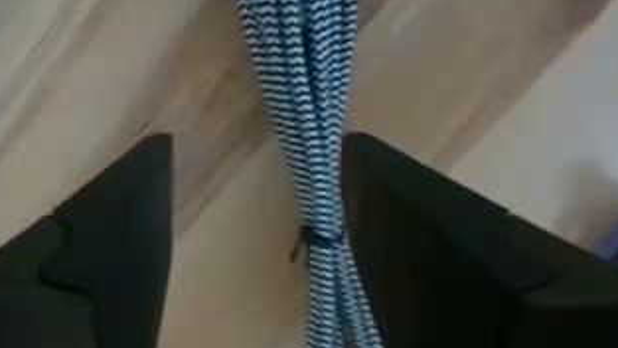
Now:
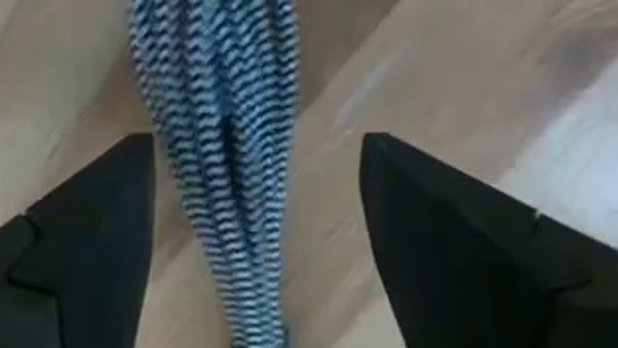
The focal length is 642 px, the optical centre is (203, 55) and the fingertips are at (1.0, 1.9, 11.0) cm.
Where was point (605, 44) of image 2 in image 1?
out of view
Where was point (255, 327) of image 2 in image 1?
[319, 208]
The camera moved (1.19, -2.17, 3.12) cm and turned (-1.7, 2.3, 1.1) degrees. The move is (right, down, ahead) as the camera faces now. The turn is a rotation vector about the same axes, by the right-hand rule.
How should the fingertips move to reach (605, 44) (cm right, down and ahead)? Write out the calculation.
Same point in image 1: out of view, so can't triangulate
Estimated depth ~ 12.2 cm
Right of the camera = (x - centre x) * depth / focal length = (605 - 203) * 12.2 / 642 = 7.6 cm
Down from the camera = (y - centre y) * depth / focal length = (44 - 55) * 12.2 / 642 = -0.2 cm
From the fingertips = (right, down, depth) - fingertips = (7.6, -0.2, 12.2) - (1.0, 1.9, 11.0) = (6.6, -2.1, 1.2) cm
Between the fingers? no
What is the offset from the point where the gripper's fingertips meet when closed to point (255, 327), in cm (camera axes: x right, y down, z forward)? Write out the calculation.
Same point in image 1: (319, 208)
Lens distortion: small
Corrected for the turn = (319, 208) rotated by (1.7, -2.3, -1.1) degrees = (295, 185)
Disparity in y = 185 - 327 = -142 px
Pixels from centre = 185 - 55 = 130 px
Depth = (focal length * move down - pixels from centre * move ahead) / disparity = (642 * (-2.17) - 130 * 3.12) / (-142) = (-1393.14 - 405.6) / (-142) = -1798.74 / (-142) = 12.7 cm
Right of the camera = (x - centre x) * depth / focal length = (255 - 203) * 12.7 / 642 = 1.0 cm
Down from the camera = (y - centre y) * depth / focal length = (327 - 55) * 12.7 / 642 = 5.4 cm
From the fingertips = (right, down, depth) - fingertips = (1.0, 5.4, 12.7) - (1.0, 1.9, 11.0) = (0.0, 3.5, 1.7) cm
Between the fingers? no
